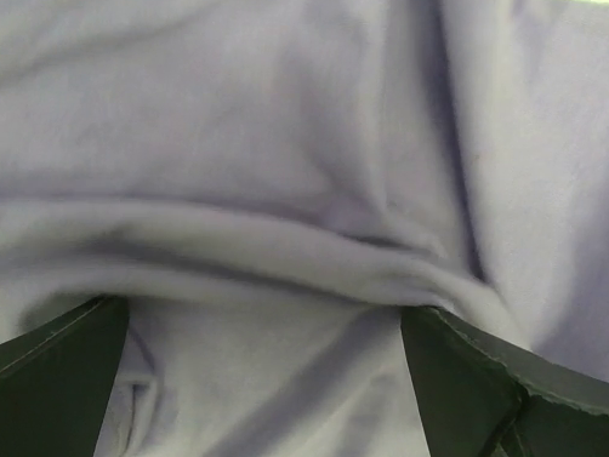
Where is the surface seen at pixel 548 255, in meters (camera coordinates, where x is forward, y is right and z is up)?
(0.157, 0.080, -0.009)

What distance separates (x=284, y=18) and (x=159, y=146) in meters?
0.053

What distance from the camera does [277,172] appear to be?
147 millimetres

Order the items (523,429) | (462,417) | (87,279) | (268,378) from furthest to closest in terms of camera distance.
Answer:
(268,378) > (87,279) > (462,417) > (523,429)

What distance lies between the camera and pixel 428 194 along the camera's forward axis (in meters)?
0.155

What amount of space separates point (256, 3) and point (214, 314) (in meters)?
0.096

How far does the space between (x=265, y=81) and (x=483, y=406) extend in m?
0.103

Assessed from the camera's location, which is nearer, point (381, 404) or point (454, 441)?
point (454, 441)

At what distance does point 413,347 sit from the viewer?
0.136m

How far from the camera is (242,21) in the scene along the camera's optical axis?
13.6 cm

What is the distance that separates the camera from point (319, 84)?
14.0 centimetres

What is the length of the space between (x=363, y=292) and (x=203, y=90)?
0.259 ft

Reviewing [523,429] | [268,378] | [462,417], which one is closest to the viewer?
[523,429]

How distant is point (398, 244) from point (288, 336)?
48 millimetres

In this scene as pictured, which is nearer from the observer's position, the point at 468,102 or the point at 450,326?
the point at 450,326

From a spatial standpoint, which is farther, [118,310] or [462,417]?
[118,310]

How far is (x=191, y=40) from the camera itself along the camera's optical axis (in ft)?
0.445

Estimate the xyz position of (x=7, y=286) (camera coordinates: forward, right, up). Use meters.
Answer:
(0.133, -0.086, -0.017)

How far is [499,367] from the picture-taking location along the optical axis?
0.290ft

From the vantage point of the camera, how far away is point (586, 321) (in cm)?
16.4

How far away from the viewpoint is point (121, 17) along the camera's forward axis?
13.2 centimetres

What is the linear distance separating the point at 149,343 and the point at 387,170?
95 mm

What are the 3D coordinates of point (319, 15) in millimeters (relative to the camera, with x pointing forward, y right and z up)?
(138, 4, 63)
